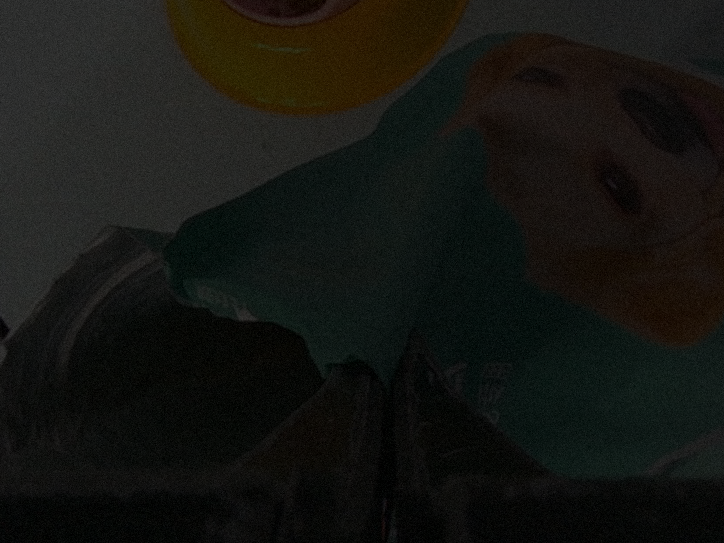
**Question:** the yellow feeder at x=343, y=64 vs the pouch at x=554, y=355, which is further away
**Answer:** the yellow feeder

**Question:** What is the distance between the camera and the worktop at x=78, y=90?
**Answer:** 0.527 meters

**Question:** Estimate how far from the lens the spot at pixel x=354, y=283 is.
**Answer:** 0.134 meters

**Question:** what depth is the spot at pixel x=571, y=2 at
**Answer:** 0.461 meters

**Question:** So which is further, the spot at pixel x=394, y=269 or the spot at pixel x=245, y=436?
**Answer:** the spot at pixel x=245, y=436

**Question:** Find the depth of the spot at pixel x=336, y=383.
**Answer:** 0.111 meters

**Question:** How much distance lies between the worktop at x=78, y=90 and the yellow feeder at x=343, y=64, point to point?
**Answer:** 0.196 meters

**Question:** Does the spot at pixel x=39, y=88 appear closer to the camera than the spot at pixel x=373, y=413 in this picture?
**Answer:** no

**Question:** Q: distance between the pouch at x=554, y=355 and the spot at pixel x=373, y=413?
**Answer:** 0.078 meters

